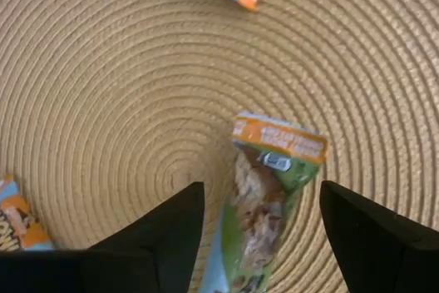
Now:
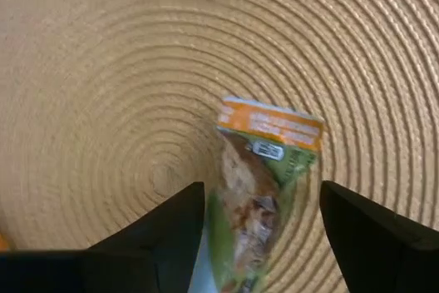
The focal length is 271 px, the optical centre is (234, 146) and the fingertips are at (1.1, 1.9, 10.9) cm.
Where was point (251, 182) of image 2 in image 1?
[261, 190]
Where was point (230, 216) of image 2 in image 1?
[240, 219]
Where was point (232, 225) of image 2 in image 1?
[241, 228]
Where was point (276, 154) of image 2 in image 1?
[284, 165]
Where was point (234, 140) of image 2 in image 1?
[246, 151]
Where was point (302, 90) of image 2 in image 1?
[310, 107]
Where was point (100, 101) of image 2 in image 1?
[129, 112]
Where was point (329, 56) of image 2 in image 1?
[336, 76]
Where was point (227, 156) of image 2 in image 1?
[240, 165]
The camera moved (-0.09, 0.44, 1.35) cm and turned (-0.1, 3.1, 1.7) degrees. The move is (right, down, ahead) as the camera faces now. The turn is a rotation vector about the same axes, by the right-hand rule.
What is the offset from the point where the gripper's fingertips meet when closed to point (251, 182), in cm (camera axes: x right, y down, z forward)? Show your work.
Same point in image 1: (261, 190)
Lens distortion: small
Without the rotation = (261, 190) rotated by (0.1, -3.1, -1.7) degrees = (248, 189)
Parallax in y = 189 - 182 = 7 px, too small to triangulate
Depth by eye ≈ 10.6 cm
Right of the camera = (x - centre x) · depth / focal length = (251 - 234) · 10.6 / 271 = 0.7 cm
Down from the camera = (y - centre y) · depth / focal length = (182 - 146) · 10.6 / 271 = 1.4 cm
From the fingertips = (right, down, depth) - fingertips = (0.7, 1.4, 10.6) - (1.1, 1.9, 10.9) = (-0.4, -0.5, -0.3) cm
Would the fingertips close on that exact spot? yes
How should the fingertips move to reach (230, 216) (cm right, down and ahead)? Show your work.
Same point in image 1: (240, 219)
Lens distortion: small
Without the rotation = (240, 219) rotated by (0.1, -3.1, -1.7) degrees = (227, 219)
Parallax in x = 227 - 230 = -3 px, too small to triangulate
Depth by eye ≈ 11.0 cm
Right of the camera = (x - centre x) · depth / focal length = (230 - 234) · 11.0 / 271 = -0.2 cm
Down from the camera = (y - centre y) · depth / focal length = (216 - 146) · 11.0 / 271 = 2.8 cm
From the fingertips = (right, down, depth) - fingertips = (-0.2, 2.8, 11.0) - (1.1, 1.9, 10.9) = (-1.3, 0.9, 0.1) cm
Would the fingertips close on that exact spot? yes
